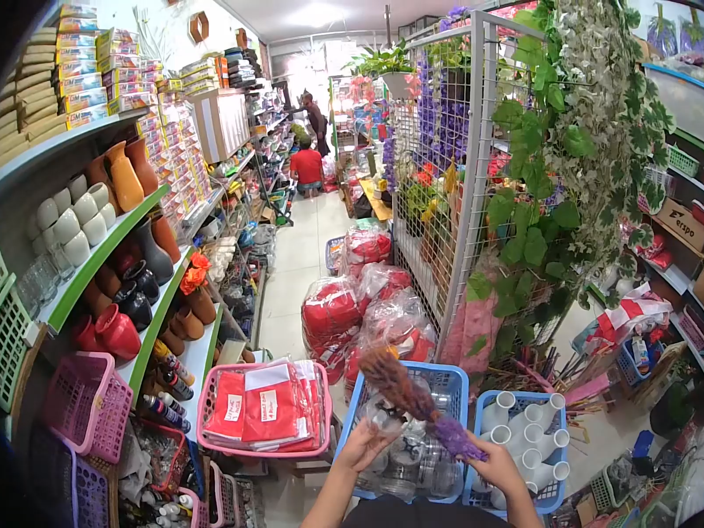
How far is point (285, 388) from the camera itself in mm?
753

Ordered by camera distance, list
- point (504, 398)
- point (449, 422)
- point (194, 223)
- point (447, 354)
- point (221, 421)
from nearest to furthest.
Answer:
point (449, 422), point (504, 398), point (221, 421), point (447, 354), point (194, 223)

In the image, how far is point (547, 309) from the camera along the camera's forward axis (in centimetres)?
82.0

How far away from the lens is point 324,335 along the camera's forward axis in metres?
1.52

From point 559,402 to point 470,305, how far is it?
1.420 ft

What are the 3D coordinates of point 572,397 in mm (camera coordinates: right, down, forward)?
(950, 603, 777)

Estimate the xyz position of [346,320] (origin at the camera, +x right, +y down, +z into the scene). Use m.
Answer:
(-0.032, 0.322, 1.527)

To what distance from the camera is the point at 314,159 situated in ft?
11.10

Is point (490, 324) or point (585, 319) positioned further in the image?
point (585, 319)

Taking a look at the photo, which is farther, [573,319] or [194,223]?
[573,319]

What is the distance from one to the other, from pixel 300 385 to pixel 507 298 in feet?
2.24

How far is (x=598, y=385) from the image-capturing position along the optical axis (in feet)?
2.25

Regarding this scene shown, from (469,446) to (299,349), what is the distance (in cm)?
173.7

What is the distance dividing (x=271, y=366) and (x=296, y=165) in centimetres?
331.4

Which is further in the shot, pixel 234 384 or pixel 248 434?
pixel 234 384

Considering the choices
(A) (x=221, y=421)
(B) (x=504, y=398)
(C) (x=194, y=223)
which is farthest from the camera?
(C) (x=194, y=223)

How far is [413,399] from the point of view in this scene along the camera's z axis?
1.389 ft

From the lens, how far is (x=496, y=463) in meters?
0.31

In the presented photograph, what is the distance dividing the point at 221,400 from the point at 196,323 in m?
0.58

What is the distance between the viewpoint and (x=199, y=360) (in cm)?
112.8

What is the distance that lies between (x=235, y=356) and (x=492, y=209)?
61.31 inches

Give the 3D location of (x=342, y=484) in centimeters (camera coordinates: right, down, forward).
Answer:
(-2.9, 40.2, 37.0)

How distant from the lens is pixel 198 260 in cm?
115.9
